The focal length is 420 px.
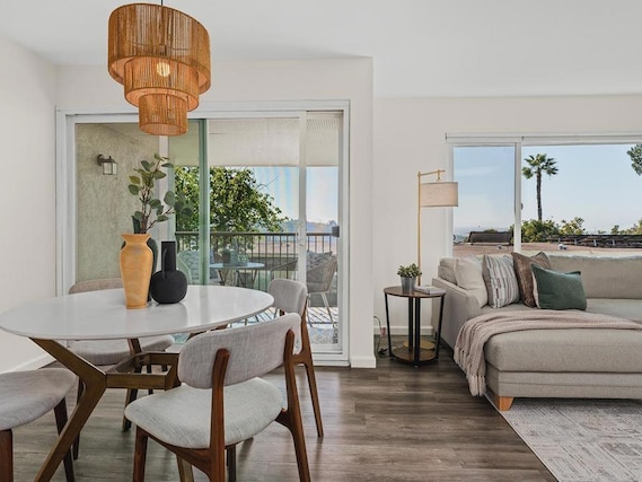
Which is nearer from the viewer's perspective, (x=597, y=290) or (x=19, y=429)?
(x=19, y=429)

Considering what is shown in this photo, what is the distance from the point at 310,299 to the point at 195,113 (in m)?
1.86

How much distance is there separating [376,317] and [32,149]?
3.39 meters

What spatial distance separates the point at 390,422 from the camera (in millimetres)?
2381

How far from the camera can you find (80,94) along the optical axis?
3.59 m

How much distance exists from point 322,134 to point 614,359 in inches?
103

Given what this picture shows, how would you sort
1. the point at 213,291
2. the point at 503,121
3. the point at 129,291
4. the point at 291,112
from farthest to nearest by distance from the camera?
1. the point at 503,121
2. the point at 291,112
3. the point at 213,291
4. the point at 129,291

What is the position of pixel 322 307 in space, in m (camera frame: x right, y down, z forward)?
(0.01, 0.58, 3.64)

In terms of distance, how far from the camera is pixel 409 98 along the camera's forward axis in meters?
4.37

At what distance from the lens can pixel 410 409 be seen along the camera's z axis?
2.56 meters

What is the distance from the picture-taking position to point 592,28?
289 centimetres

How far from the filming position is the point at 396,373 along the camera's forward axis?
10.6 feet

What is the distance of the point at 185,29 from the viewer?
1.68 m

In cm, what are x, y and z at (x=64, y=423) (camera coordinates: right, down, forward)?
(-109, 78, 178)

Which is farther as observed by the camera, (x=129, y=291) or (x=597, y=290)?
(x=597, y=290)

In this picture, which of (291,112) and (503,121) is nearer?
(291,112)

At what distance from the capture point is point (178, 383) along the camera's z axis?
1.73 m

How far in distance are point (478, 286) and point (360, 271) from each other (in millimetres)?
986

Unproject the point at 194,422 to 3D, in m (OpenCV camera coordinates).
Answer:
(-0.41, 0.58, 1.34)

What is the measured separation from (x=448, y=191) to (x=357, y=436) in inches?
89.6

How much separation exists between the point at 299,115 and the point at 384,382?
222 centimetres

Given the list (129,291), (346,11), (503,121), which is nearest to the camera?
(129,291)

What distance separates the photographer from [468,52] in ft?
10.7
